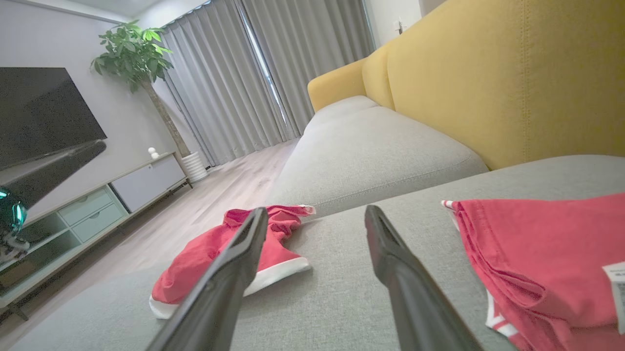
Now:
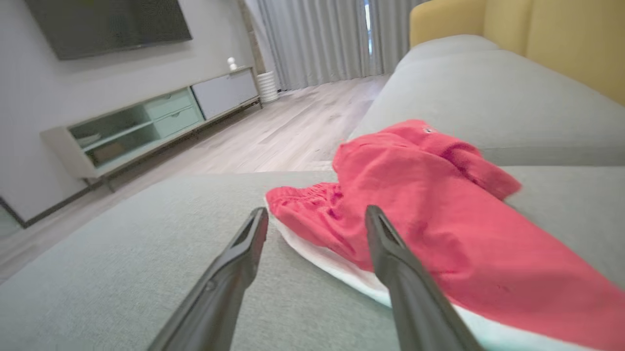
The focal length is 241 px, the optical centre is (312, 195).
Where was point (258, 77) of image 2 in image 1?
[182, 160]
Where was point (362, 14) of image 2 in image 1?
[269, 92]
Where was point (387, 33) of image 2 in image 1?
[295, 104]
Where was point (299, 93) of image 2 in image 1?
[227, 167]
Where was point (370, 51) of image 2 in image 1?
[284, 120]
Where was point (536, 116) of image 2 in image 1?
[389, 159]
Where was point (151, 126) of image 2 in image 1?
[68, 233]
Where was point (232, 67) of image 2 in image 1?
[154, 156]
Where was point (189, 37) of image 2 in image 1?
[103, 136]
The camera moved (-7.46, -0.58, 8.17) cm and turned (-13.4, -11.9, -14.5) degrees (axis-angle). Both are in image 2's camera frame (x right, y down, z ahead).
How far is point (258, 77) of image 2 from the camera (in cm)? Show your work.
Match in image 1: (182, 160)
Lens distortion: small
Without the rotation = (182, 160) rotated by (13.4, 11.9, 14.5) degrees = (253, 79)
Shift in x = 253 - 258 = -5 px, too small to triangulate
Depth ≈ 298.9 cm
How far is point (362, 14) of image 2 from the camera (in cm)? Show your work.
Match in image 1: (269, 92)
Lens distortion: small
Without the rotation = (269, 92) rotated by (13.4, 11.9, 14.5) degrees = (355, 15)
Shift in x = 355 - 362 = -7 px, too small to triangulate
Depth ≈ 293.1 cm
